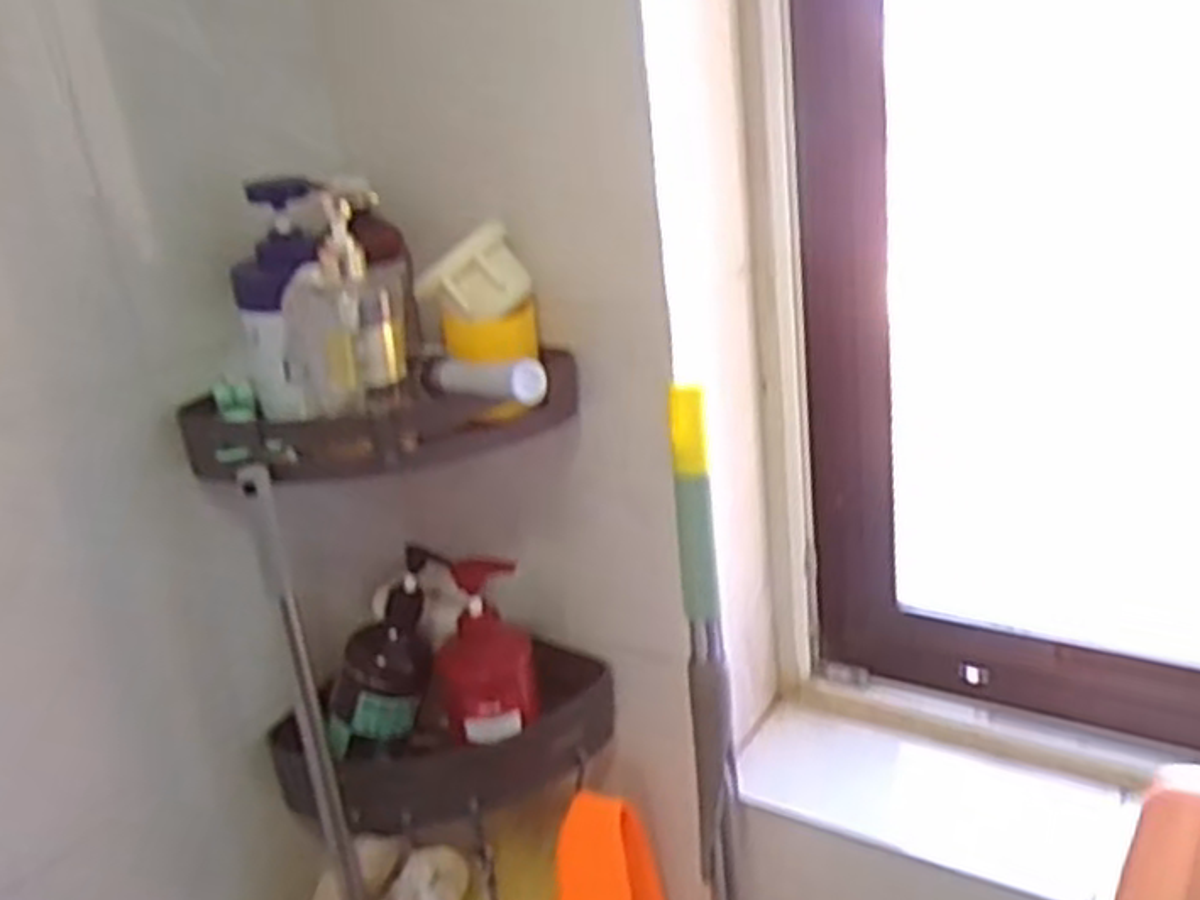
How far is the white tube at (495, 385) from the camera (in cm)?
74.3
